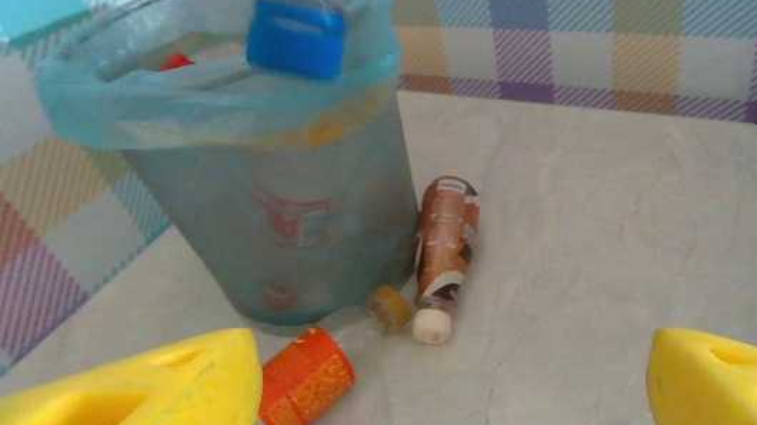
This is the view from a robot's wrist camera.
If a robot cleared objects in order of distance from the camera, farthest first, would the orange-labelled bottle at <307, 385> be cleared before the blue cap at <296, 39>?
yes
If someone denied that the brown-labelled bottle at <446, 231> is nearer the camera than the blue cap at <296, 39>, would they be right or wrong?
right
In top-left-origin pixel coordinates, would checking whether the y of the brown-labelled bottle at <446, 231> is below the y of the blue cap at <296, 39> numerically return true?
no
To slide the brown-labelled bottle at <446, 231> toward the orange-labelled bottle at <307, 385>, which way should I push it, right or left, from the camera's view?
left
With y measured downward from the top of the image, whose center has the higher y number, the orange-labelled bottle at <307, 385> or the blue cap at <296, 39>?
the orange-labelled bottle
Should I advise someone starting from the brown-labelled bottle at <446, 231> to search to the right in the image for the orange-labelled bottle at <307, 385>?
no
